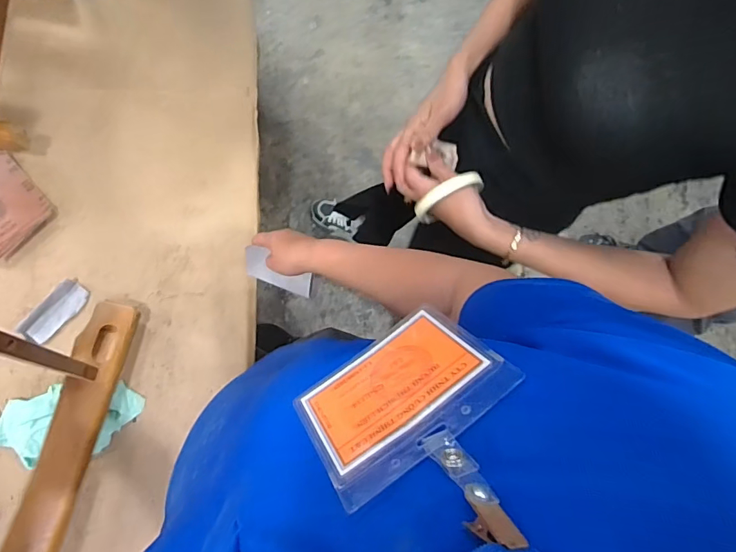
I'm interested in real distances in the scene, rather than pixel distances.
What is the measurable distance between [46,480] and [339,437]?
1.928ft

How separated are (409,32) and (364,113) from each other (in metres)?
0.367

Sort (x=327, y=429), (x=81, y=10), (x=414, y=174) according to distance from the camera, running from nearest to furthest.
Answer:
1. (x=327, y=429)
2. (x=414, y=174)
3. (x=81, y=10)

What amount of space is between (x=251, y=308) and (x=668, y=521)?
68.2 centimetres

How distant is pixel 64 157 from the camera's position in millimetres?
729

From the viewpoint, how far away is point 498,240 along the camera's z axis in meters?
0.539

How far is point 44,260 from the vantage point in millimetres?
701

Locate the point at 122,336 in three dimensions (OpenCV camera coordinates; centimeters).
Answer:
(-38.1, 9.4, 65.9)

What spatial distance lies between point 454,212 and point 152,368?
539mm

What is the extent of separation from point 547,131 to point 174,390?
64.9 cm

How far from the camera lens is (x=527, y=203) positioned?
584 mm

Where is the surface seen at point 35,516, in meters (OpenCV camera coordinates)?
(-0.456, 0.331, 0.562)

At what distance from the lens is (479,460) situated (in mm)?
193

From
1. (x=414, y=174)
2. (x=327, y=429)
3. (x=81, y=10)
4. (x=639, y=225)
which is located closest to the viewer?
(x=327, y=429)

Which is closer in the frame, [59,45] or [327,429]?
[327,429]

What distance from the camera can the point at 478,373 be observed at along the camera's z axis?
0.226m

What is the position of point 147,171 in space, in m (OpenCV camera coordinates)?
(-0.388, -0.183, 0.759)

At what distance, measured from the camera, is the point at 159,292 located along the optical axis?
739 millimetres

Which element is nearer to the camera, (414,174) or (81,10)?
(414,174)

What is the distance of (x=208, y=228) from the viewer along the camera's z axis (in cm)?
76.4

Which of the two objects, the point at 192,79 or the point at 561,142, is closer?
the point at 561,142

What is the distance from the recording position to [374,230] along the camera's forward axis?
1388 mm

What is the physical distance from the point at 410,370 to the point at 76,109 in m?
0.804
